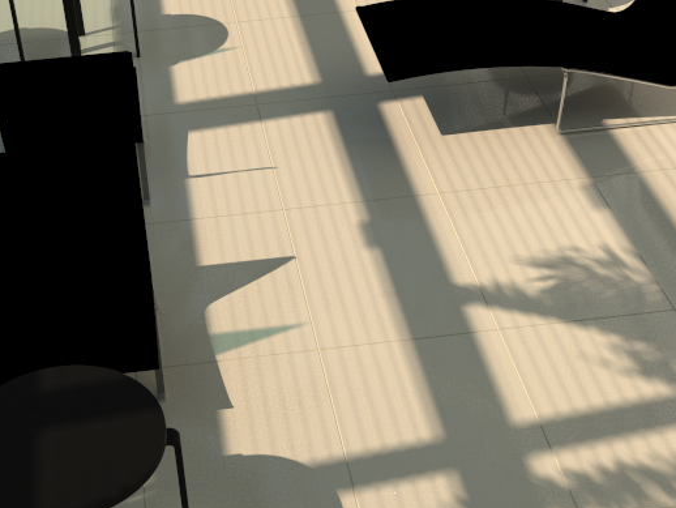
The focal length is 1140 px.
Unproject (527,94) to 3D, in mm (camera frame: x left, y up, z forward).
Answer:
(-1107, 921, 6958)

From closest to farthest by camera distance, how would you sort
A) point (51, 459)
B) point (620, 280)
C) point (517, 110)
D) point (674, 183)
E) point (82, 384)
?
point (51, 459), point (82, 384), point (620, 280), point (674, 183), point (517, 110)

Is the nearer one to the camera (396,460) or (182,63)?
(396,460)

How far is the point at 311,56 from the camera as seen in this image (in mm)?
7380

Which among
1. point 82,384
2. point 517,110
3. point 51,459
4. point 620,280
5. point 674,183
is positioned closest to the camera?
point 51,459

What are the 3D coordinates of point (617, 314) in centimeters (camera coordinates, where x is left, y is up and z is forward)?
(-127, -28, 530)

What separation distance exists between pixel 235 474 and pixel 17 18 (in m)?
4.59

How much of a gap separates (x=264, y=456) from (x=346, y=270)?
1.29 metres

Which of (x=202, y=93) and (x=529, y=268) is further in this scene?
(x=202, y=93)

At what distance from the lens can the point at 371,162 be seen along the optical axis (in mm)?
6362

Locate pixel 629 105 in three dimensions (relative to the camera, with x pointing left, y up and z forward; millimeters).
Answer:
(-1668, 839, 6848)

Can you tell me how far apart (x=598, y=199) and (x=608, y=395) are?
150cm

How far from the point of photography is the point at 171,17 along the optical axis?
7.87 meters

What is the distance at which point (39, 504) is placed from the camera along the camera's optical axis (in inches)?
131

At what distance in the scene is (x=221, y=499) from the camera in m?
4.36

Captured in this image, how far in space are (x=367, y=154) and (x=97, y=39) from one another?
2.28 metres

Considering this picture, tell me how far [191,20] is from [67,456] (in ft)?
16.0

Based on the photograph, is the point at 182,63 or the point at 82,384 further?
the point at 182,63

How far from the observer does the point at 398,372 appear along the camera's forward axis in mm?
4966

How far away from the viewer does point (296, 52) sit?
7427 millimetres

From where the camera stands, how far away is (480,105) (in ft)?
22.5

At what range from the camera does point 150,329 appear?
15.5ft

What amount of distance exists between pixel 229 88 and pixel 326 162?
1051mm
